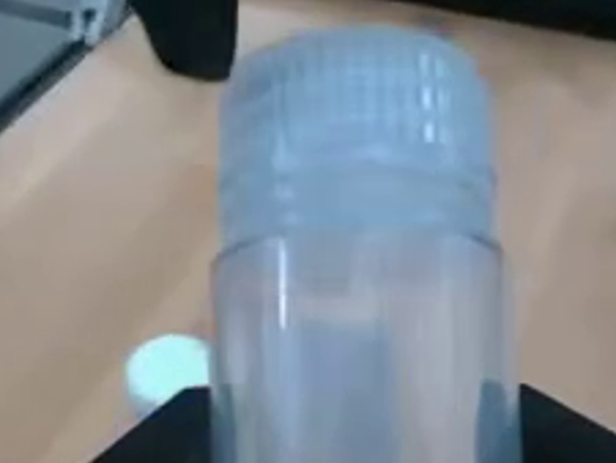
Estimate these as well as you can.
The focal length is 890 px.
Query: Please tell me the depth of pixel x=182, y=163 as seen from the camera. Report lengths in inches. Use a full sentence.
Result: Looking through the camera, pixel x=182, y=163 is about 17.0 in away.
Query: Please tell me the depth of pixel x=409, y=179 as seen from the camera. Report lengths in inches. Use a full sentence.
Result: Looking through the camera, pixel x=409, y=179 is about 3.7 in away.
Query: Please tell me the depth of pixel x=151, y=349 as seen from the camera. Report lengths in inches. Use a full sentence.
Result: Looking through the camera, pixel x=151, y=349 is about 10.4 in away.
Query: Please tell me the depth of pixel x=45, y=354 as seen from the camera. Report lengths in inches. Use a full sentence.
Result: Looking through the camera, pixel x=45, y=354 is about 13.5 in away.
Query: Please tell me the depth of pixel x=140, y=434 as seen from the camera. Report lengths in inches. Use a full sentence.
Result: Looking through the camera, pixel x=140, y=434 is about 3.5 in away.
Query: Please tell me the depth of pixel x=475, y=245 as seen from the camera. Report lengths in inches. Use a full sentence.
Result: Looking through the camera, pixel x=475, y=245 is about 3.7 in away.
